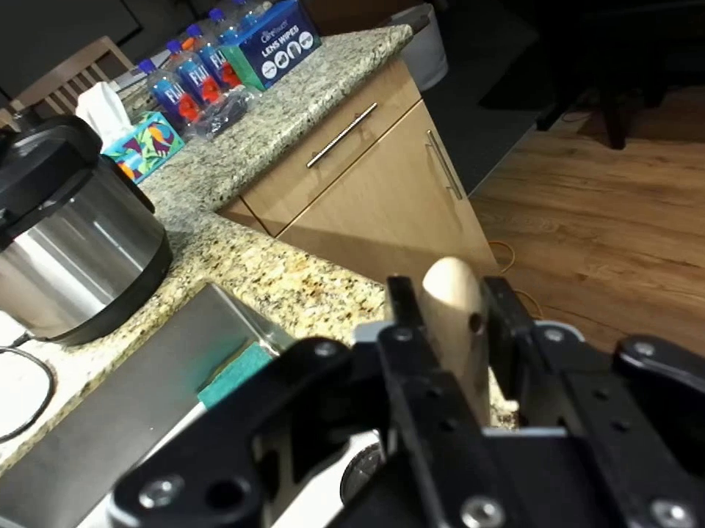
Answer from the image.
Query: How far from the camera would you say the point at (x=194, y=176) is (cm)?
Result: 104 centimeters
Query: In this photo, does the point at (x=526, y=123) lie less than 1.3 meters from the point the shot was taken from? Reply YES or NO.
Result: NO
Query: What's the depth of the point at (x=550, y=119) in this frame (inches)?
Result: 80 inches
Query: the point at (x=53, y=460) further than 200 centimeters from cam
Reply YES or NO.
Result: NO
